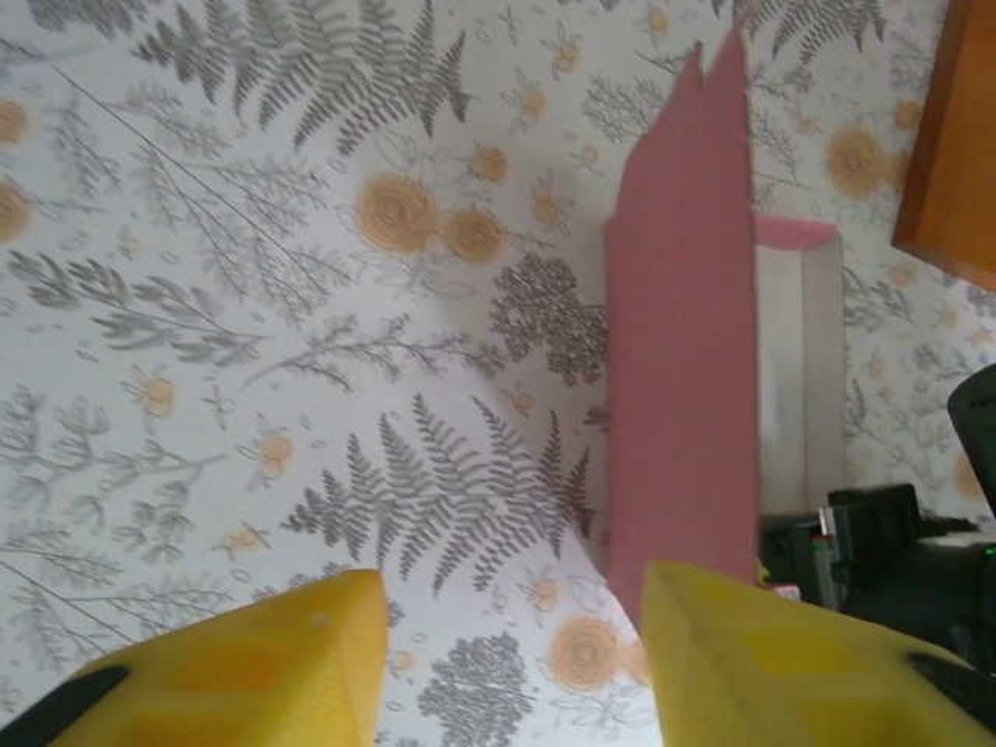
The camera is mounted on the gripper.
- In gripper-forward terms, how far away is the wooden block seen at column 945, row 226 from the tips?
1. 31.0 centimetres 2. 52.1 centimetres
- 1.
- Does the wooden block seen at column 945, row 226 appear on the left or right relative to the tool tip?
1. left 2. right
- 2.
